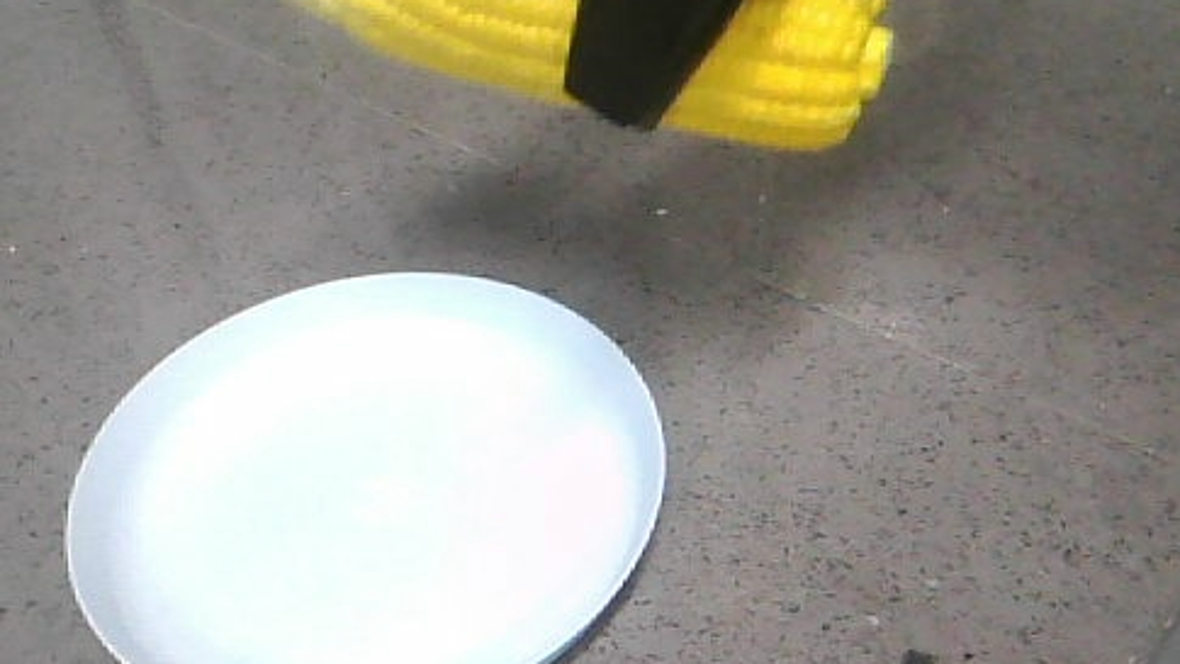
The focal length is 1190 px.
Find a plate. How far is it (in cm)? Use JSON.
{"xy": [368, 490], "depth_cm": 38.6}
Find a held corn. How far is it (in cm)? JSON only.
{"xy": [465, 23], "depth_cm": 33.1}
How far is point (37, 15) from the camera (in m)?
0.618
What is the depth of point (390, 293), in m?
0.428
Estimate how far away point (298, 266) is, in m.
0.471
